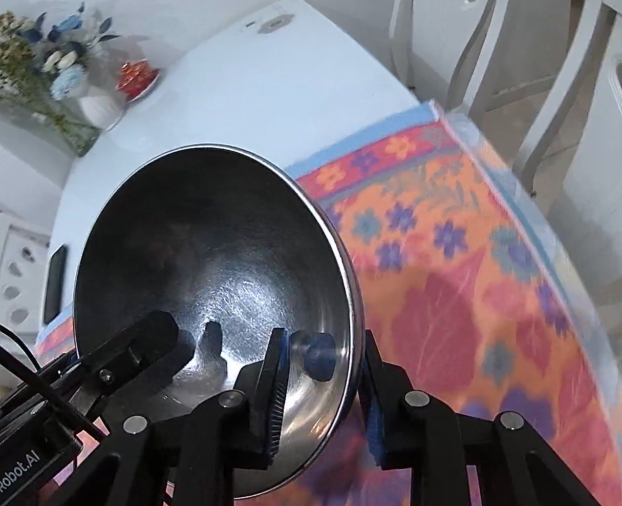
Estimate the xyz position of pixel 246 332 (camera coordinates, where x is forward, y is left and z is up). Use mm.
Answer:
(146, 31, -38)

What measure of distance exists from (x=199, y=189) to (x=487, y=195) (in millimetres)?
221

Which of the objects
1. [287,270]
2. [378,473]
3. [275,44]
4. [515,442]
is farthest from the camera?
[275,44]

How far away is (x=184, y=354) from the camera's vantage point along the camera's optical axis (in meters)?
0.14

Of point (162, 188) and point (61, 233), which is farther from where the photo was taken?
point (61, 233)

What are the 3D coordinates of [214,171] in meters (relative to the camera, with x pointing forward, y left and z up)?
(0.109, 0.035, 0.030)

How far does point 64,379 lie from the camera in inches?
3.22

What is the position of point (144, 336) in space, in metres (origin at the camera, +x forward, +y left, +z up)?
(0.112, 0.068, -0.034)

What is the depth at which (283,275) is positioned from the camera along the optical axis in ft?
0.44

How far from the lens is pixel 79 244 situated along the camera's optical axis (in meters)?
0.49

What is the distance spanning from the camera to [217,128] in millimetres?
433

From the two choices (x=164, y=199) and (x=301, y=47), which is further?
(x=301, y=47)

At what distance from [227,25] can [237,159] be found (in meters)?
0.81

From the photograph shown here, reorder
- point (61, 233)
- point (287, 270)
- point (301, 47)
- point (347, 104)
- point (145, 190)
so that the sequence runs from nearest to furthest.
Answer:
point (145, 190), point (287, 270), point (347, 104), point (301, 47), point (61, 233)

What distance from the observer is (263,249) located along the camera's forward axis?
13.2cm

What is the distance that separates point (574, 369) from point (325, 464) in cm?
19.6

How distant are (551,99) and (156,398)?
554 mm

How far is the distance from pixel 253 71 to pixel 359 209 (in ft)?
1.22

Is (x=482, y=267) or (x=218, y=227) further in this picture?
(x=482, y=267)

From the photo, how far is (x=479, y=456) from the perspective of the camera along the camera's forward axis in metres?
0.06

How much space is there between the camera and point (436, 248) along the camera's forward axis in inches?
9.10

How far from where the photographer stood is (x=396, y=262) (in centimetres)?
24.0

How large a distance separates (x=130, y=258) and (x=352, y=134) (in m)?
0.27
